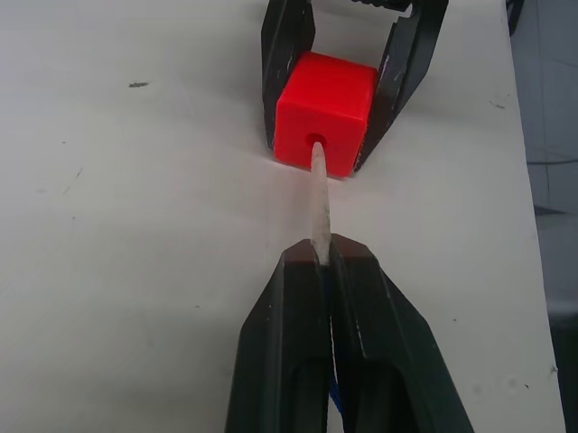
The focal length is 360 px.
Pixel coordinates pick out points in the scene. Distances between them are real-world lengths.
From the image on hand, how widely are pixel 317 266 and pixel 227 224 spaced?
0.060 metres

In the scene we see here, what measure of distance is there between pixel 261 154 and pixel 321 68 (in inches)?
1.57

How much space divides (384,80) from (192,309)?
100 millimetres

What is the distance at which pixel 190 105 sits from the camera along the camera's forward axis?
152mm

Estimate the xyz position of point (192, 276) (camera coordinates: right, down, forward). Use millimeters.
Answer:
(-32, 20, 117)

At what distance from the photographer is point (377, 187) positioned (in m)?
0.140

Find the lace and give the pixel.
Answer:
[321,203]

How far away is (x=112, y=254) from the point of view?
118 millimetres

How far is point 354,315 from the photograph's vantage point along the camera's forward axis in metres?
0.063

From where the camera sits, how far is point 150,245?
0.395ft

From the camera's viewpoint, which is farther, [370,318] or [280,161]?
[280,161]

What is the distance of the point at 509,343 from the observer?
4.51 inches

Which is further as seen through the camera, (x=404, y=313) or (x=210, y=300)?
(x=210, y=300)

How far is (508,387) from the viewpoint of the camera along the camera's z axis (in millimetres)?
108

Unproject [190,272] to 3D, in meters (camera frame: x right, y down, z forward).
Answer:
(-0.033, 0.019, 0.117)

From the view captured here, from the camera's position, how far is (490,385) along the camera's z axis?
0.355 feet

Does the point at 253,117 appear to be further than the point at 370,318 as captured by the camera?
Yes

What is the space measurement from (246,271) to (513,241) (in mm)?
101
